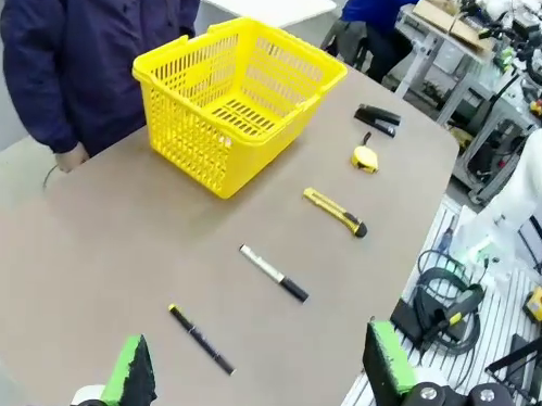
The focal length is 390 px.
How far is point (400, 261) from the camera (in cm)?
71.3
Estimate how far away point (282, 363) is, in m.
0.55
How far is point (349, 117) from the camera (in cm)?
95.7
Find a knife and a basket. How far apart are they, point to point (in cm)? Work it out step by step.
Knife: pixel (335, 210), depth ≈ 74.1 cm
Basket: pixel (238, 96), depth ≈ 88.3 cm
Difference in the image plane ≈ 32.4 cm
Depth difference = 88.3 − 74.1 = 14.2 cm
Total distance = √(difference in the image plane² + depth difference²) = √(32.4² + 14.2²) = 35.4 cm
